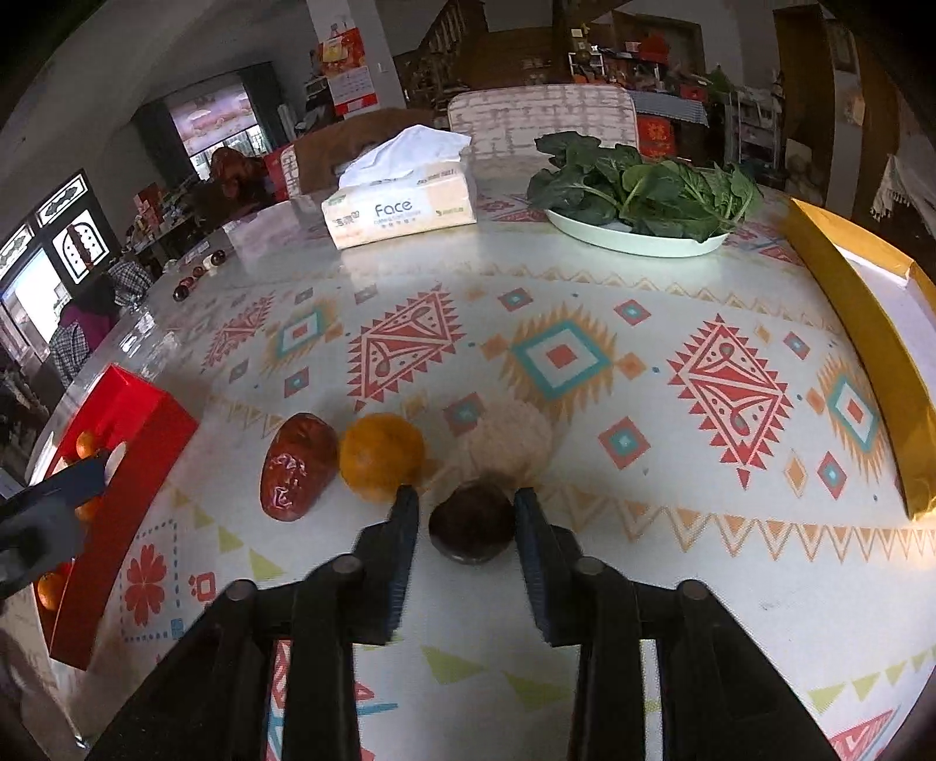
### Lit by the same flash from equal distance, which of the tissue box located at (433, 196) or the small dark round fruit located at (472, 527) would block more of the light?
the tissue box

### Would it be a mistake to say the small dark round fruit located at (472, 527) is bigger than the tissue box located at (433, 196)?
yes

